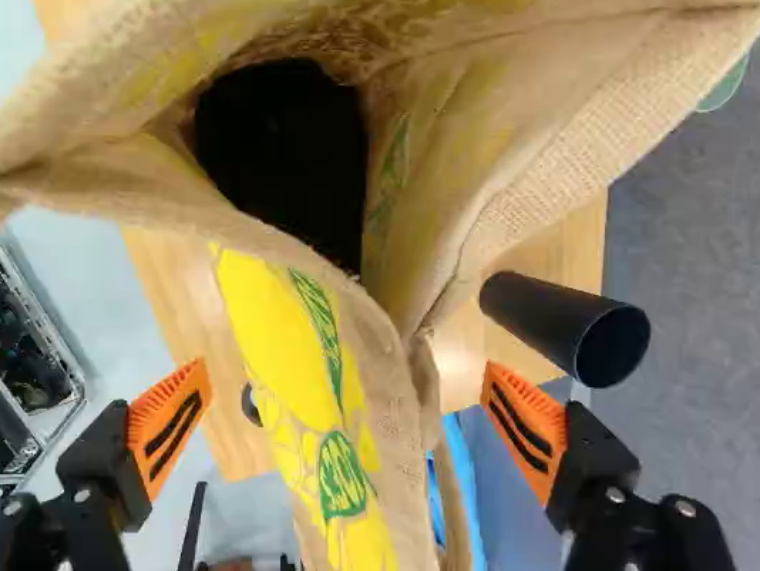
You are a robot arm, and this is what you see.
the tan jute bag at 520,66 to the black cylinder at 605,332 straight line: 13 in
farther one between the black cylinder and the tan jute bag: the black cylinder
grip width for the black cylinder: 3 in
